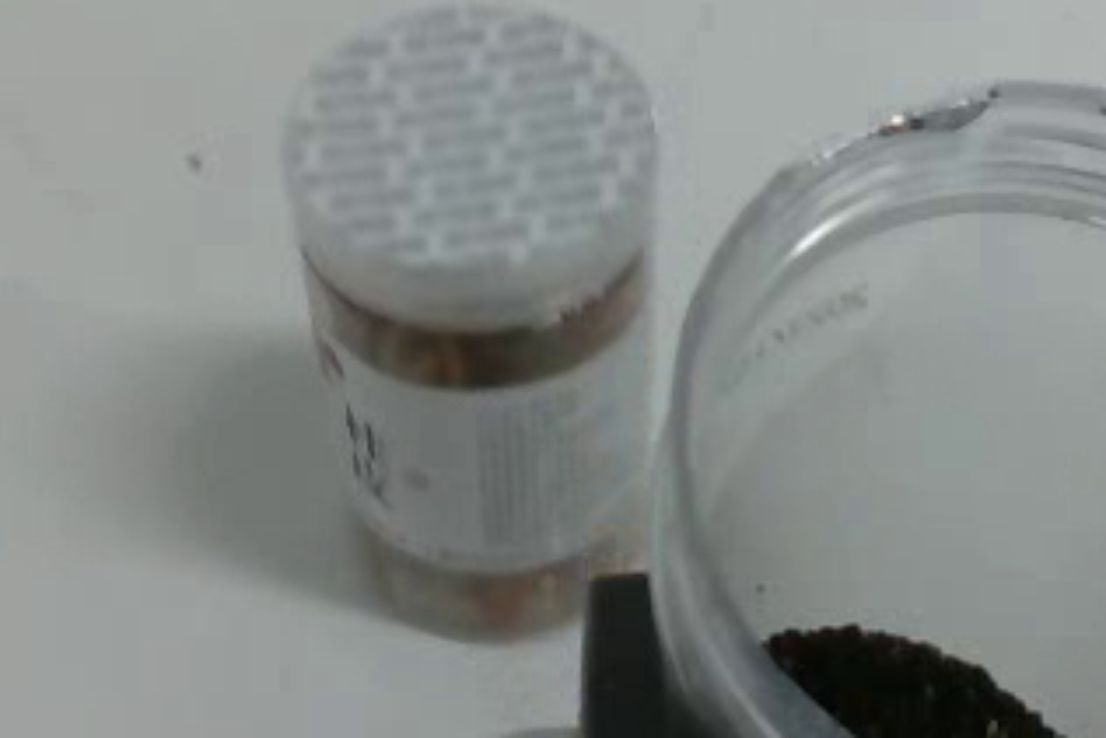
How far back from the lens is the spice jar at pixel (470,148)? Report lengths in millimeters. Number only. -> 354
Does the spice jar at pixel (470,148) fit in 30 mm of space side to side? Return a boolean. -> False
